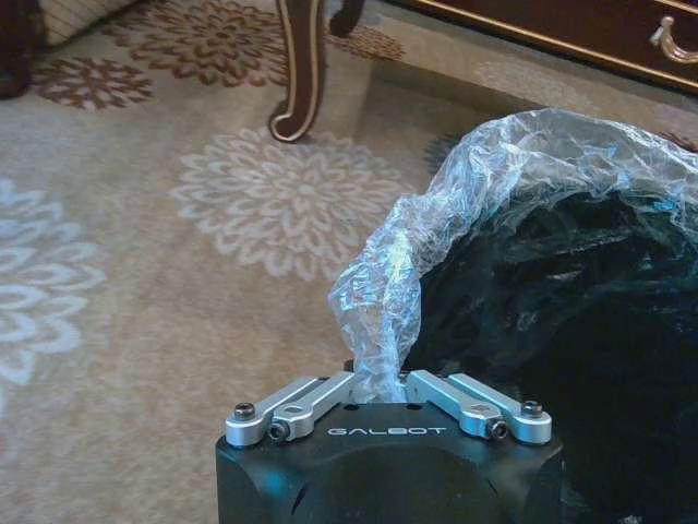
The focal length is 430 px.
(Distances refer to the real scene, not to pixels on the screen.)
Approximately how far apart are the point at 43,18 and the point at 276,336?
770mm

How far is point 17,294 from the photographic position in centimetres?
52.9

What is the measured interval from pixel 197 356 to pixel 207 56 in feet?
2.853

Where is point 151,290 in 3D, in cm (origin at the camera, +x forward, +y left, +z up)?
(57.6, 26.8, -3.1)

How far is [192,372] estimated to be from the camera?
0.512 meters

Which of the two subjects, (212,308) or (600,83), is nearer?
(212,308)

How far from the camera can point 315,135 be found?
94.1 cm

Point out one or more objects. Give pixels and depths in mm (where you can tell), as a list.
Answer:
- bin [566,329]
- curved table leg [300,76]: 800 mm

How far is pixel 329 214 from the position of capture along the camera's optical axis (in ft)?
2.520

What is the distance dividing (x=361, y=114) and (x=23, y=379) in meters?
0.865

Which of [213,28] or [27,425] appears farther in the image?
[213,28]

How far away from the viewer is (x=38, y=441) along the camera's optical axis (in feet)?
1.400

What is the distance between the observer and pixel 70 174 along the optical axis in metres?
0.690

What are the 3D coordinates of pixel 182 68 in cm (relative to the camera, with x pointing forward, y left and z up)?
(101.1, 39.8, 47.1)

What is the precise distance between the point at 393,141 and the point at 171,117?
479mm

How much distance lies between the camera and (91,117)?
2.632 feet

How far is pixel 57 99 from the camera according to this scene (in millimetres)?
814

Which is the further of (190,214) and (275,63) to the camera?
(275,63)
